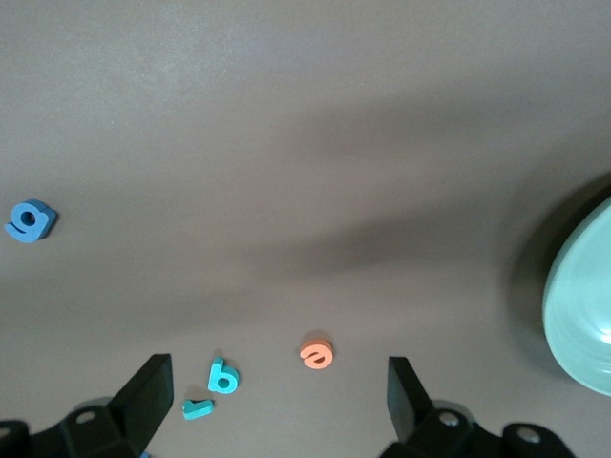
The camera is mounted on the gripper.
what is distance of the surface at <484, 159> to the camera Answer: 9.7 inches
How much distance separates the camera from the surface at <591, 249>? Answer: 10.4 inches
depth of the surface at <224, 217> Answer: 10.5 inches
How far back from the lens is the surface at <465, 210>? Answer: 10.3 inches
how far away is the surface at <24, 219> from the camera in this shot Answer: 10.3 inches
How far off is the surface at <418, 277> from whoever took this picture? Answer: 11.1 inches
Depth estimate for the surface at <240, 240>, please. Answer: 10.7 inches
